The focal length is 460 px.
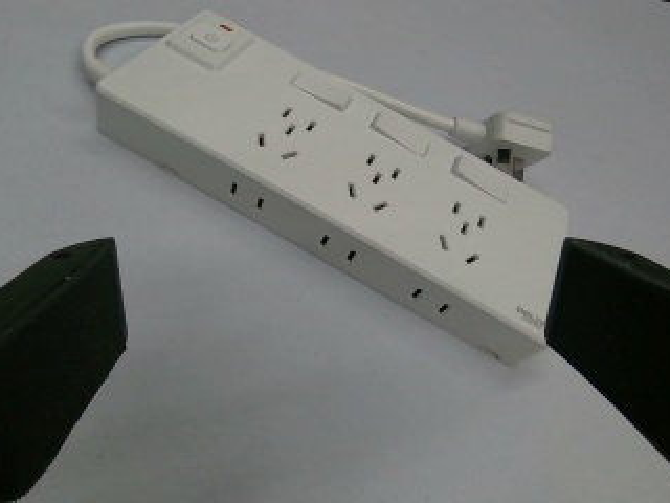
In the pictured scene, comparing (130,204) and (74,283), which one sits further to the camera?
(130,204)

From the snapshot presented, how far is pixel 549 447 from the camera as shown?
0.601 ft

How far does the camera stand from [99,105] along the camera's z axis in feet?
0.606

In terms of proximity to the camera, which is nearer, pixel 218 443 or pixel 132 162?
pixel 218 443

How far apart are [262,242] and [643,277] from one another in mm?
140

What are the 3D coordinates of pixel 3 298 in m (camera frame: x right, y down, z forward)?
(-0.051, 0.007, 0.066)

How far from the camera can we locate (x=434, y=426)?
0.564ft

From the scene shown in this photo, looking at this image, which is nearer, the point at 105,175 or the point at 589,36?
the point at 105,175

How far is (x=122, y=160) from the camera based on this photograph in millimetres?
192

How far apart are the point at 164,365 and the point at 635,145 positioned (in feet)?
1.158

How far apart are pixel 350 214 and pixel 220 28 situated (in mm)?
120

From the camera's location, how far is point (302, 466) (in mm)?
149

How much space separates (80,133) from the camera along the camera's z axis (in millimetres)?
192

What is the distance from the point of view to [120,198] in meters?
0.181

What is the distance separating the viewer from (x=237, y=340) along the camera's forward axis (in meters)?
0.165

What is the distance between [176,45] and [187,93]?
31 millimetres

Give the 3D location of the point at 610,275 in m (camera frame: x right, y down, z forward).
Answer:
(0.050, 0.004, 0.085)
